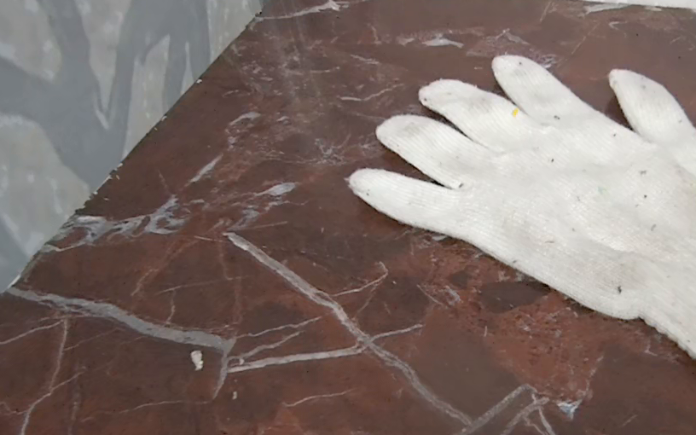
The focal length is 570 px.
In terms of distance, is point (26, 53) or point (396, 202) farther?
point (26, 53)

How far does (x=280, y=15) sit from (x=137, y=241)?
19.2 centimetres

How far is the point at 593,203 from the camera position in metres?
0.229

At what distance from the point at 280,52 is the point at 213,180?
0.111 metres

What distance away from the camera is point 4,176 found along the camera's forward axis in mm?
330

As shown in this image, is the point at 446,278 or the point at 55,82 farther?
the point at 55,82

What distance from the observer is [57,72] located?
0.352m

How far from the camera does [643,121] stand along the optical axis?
0.264m

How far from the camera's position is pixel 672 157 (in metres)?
0.244

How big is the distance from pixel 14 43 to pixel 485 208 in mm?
239

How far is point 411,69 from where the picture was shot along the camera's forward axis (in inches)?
13.54

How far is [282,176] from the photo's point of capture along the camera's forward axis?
29.6 cm

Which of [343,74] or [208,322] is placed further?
[343,74]

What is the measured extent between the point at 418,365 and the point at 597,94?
0.182 m

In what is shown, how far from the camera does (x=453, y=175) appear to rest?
0.876 feet

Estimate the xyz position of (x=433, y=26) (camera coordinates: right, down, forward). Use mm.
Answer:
(57, -110, 375)

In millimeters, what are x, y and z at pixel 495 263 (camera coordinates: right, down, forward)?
(61, 18, 231)

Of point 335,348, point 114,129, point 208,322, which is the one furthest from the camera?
point 114,129

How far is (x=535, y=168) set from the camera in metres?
0.255

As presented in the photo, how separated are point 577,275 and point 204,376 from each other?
0.143 meters

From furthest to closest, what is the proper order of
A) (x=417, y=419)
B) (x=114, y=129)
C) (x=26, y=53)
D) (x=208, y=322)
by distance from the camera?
1. (x=114, y=129)
2. (x=26, y=53)
3. (x=208, y=322)
4. (x=417, y=419)

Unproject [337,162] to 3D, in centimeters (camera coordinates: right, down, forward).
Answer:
(-0.2, -2.4, 29.7)

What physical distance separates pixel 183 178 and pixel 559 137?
0.599ft
